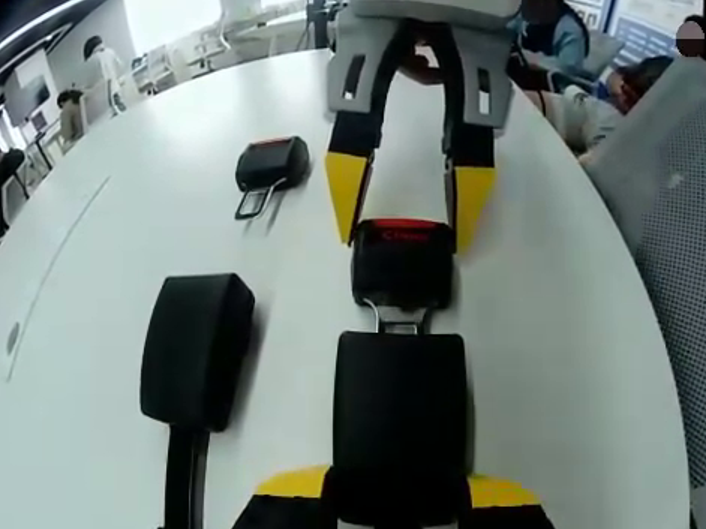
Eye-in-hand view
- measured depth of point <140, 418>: 13.4 cm
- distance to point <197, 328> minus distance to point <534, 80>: -101.2 cm
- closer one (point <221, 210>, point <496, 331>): Point <496, 331>
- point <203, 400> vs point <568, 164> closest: Point <203, 400>
